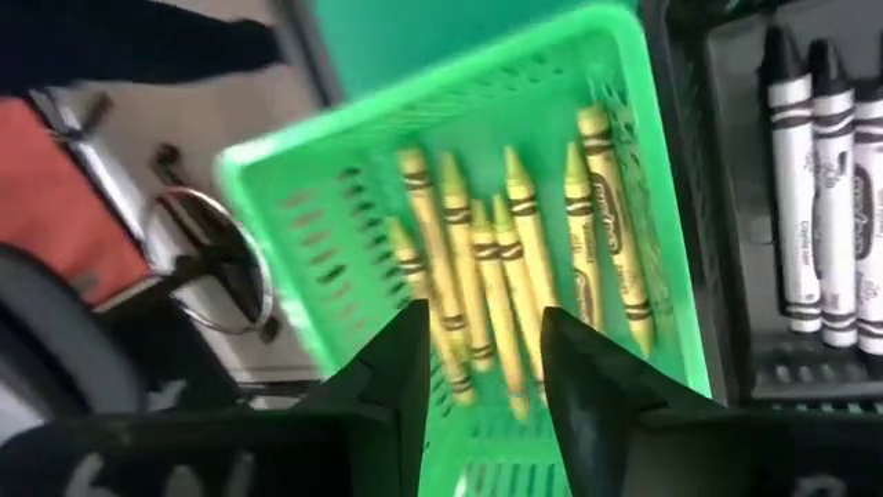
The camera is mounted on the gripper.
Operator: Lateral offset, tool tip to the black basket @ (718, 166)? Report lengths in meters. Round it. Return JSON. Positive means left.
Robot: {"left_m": -0.07}
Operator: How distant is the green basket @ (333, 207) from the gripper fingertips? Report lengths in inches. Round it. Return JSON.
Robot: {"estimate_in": 3}
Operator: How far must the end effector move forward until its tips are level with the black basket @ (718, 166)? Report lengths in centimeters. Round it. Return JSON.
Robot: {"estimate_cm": 4}
